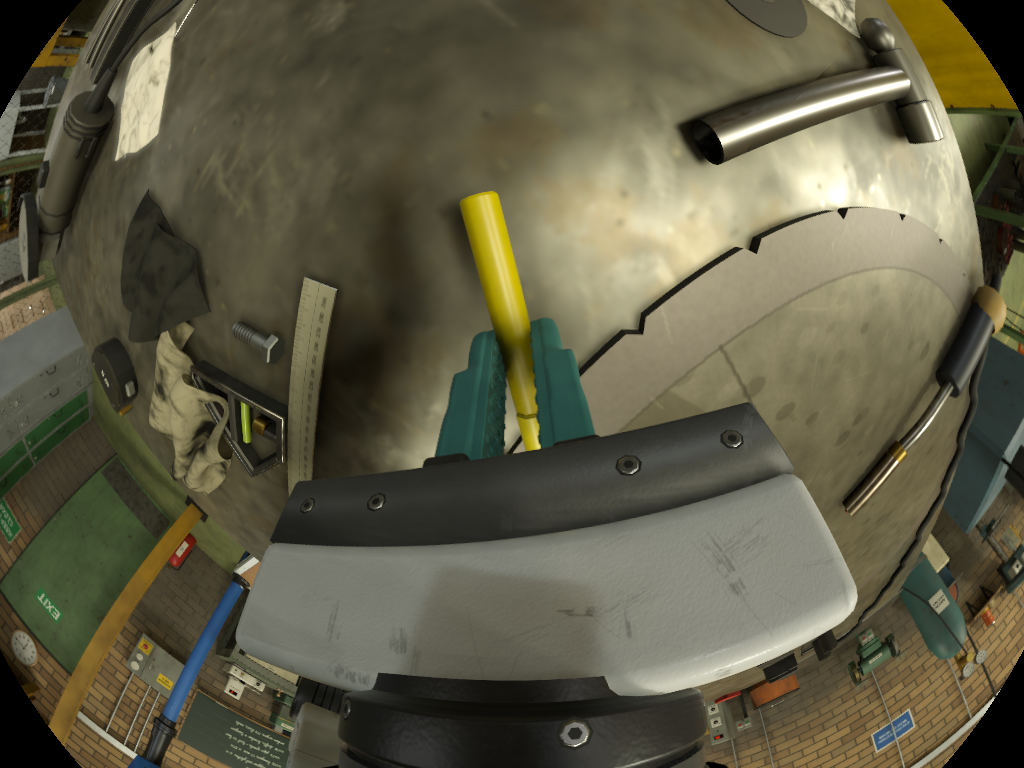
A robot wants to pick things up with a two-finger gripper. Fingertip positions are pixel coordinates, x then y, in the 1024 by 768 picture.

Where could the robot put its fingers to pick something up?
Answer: [[806, 66], [844, 131]]

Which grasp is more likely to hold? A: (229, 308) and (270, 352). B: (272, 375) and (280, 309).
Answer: B

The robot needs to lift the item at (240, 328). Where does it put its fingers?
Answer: [[265, 364], [269, 311]]

